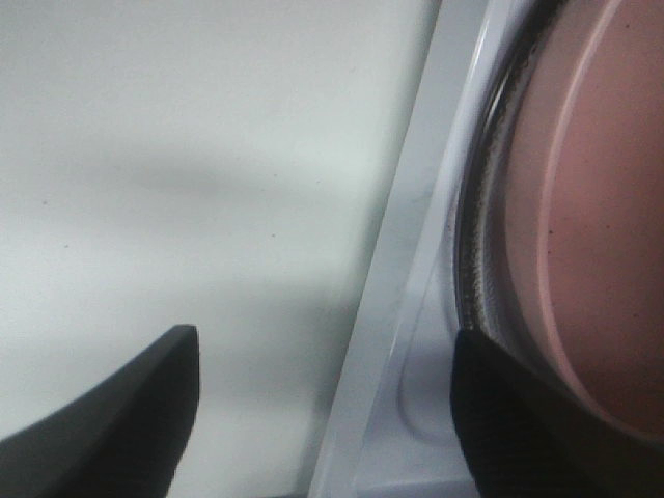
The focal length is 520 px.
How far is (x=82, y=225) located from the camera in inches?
7.11

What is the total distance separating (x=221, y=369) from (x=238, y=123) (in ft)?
0.32

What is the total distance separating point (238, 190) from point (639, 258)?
0.15m

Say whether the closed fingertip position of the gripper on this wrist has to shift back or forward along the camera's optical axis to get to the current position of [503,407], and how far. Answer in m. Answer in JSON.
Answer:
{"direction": "back", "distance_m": 0.029}

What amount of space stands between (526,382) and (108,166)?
148mm

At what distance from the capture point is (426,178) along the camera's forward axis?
0.561ft

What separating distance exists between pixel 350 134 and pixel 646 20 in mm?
102

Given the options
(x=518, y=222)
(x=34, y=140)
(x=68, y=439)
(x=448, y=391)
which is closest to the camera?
(x=68, y=439)

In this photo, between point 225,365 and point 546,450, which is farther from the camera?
point 225,365

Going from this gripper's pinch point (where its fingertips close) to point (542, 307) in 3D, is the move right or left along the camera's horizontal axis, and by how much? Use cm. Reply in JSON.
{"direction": "right", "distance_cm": 5.8}

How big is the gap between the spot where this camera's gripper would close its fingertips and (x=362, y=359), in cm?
7.8

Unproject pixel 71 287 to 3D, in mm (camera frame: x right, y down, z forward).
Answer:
(-92, 21, 185)

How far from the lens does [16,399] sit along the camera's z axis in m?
0.18

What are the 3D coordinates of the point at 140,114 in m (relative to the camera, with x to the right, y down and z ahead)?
(-0.065, -0.039, 0.177)

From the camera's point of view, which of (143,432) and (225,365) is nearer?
(143,432)

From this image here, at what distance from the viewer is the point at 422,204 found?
0.562ft

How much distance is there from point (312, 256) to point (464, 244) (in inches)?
2.66

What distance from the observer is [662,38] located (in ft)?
0.54

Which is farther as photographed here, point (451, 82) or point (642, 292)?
point (642, 292)

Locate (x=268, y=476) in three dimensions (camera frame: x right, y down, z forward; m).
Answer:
(-0.028, 0.110, 0.232)

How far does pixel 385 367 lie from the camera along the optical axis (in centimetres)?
18.0

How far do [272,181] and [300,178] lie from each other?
1.1 centimetres

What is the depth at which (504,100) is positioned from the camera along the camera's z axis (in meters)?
0.15

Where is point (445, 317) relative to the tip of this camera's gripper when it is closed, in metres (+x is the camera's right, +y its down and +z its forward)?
(0.040, 0.000, 0.063)

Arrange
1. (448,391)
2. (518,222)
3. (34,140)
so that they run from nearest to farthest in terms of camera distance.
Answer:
1. (518,222)
2. (34,140)
3. (448,391)

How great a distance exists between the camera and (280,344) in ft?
0.71

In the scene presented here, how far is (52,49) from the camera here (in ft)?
0.54
